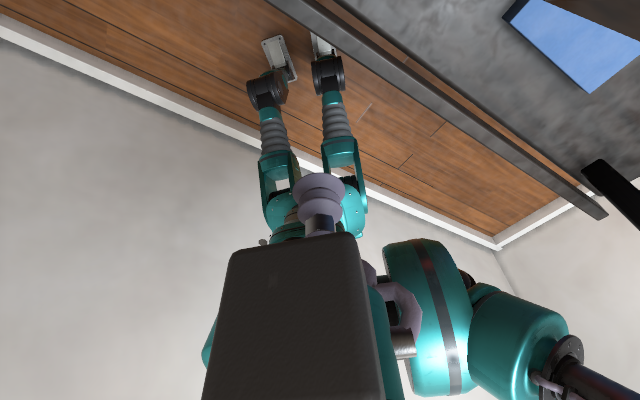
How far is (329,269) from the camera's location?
0.06 metres

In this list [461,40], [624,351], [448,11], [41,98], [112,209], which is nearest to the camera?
[448,11]

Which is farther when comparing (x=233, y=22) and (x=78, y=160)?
(x=233, y=22)

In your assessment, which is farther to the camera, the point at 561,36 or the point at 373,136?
the point at 373,136

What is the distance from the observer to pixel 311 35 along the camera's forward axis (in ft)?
3.78

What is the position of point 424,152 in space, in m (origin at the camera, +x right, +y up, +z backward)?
(0.597, 0.271, -1.641)

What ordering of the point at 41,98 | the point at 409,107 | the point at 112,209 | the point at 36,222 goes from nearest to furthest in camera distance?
the point at 36,222
the point at 112,209
the point at 41,98
the point at 409,107

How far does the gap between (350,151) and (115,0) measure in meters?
1.07

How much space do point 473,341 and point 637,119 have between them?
26.89 inches

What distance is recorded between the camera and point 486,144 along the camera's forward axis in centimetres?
57.1

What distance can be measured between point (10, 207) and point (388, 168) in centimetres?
157.7

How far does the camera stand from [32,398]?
60.2cm

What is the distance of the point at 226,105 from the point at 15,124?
2.393 ft

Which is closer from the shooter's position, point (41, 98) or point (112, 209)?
point (112, 209)

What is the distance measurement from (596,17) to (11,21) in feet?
5.52

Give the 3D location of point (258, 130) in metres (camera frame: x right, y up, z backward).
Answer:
(-0.318, 0.359, -1.484)

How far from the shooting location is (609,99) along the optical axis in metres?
0.57

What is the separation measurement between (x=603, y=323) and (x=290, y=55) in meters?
2.24

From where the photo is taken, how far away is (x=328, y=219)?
118 millimetres

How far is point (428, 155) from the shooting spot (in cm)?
165.9

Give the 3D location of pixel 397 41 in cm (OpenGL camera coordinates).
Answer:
(12.7, 26.0, -47.2)

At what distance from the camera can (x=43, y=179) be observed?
34.47 inches

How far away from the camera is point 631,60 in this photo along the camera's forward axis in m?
0.48
